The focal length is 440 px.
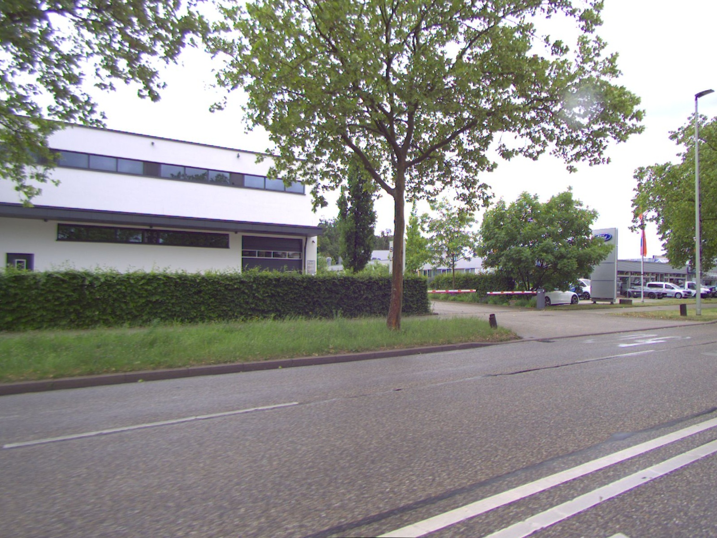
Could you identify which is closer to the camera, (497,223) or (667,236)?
(497,223)

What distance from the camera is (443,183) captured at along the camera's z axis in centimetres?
1470

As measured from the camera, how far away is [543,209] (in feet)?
86.7

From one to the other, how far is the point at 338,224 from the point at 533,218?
42.3 ft

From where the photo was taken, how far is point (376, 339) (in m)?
11.0

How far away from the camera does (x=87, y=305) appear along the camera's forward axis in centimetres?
1291

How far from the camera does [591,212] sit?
24.9 metres

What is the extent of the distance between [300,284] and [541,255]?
48.3 feet

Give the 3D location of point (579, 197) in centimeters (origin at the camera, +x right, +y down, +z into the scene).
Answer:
(1210, -377, 2364)

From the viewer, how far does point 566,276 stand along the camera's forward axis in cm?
2351

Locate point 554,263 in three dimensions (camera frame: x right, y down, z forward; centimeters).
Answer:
(1091, -29, 2405)

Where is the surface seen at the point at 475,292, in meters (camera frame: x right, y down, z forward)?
(7.66, 1.49, 28.55)

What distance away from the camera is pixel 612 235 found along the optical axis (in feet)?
88.9

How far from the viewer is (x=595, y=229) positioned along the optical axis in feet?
92.0

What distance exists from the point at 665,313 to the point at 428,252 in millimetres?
15056

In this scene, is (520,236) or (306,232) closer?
(520,236)

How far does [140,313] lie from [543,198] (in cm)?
2123

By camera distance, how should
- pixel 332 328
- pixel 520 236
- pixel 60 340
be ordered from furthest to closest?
pixel 520 236 → pixel 332 328 → pixel 60 340

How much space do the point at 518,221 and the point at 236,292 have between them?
1751 centimetres

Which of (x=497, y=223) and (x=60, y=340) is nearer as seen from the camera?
(x=60, y=340)

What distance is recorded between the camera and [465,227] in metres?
30.1

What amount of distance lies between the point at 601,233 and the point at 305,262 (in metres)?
19.8

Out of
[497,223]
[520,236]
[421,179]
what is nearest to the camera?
[421,179]
